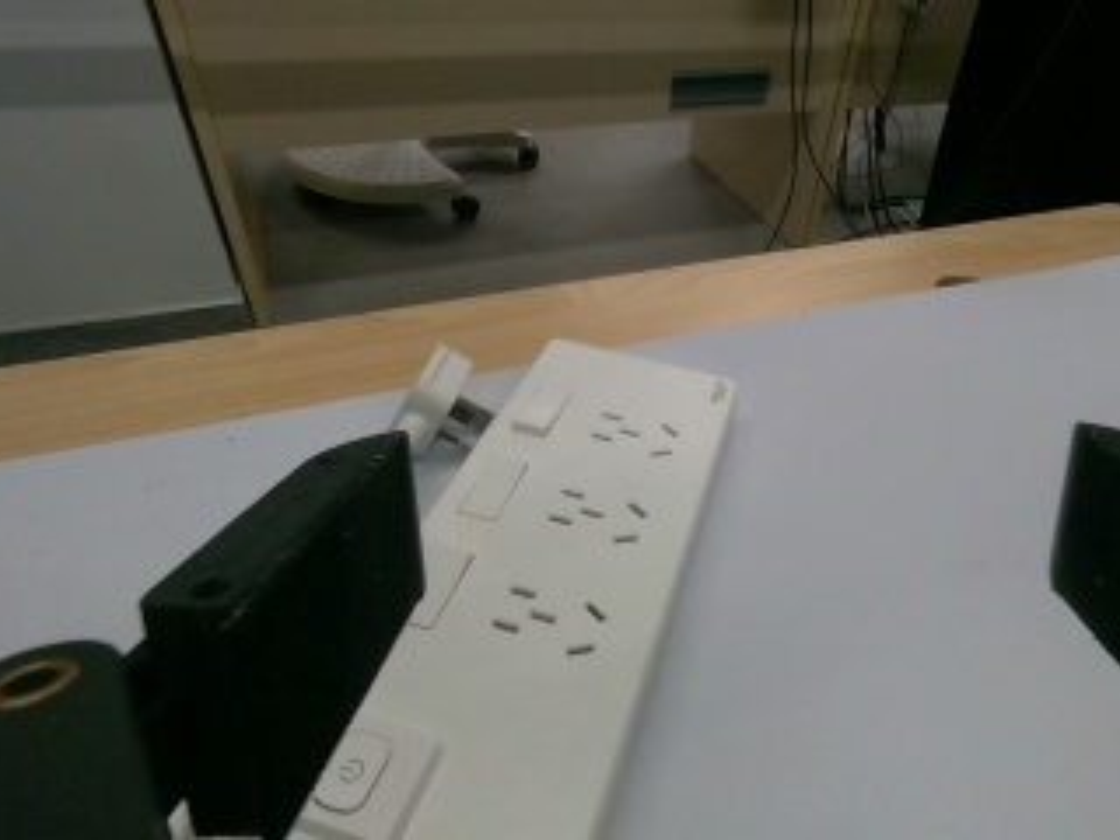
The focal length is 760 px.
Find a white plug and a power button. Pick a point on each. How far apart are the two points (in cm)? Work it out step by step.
White plug: pixel (439, 400), depth ≈ 28.8 cm
Power button: pixel (351, 771), depth ≈ 18.6 cm
Offset in the image plane ≈ 9.4 cm
Depth offset = 28.8 − 18.6 = 10.2 cm
Total distance = √(offset in the image plane² + depth offset²) = √(9.4² + 10.2²) = 13.9 cm
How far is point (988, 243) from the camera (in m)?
0.561
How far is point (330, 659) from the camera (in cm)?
7.6
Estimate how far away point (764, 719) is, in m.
0.236
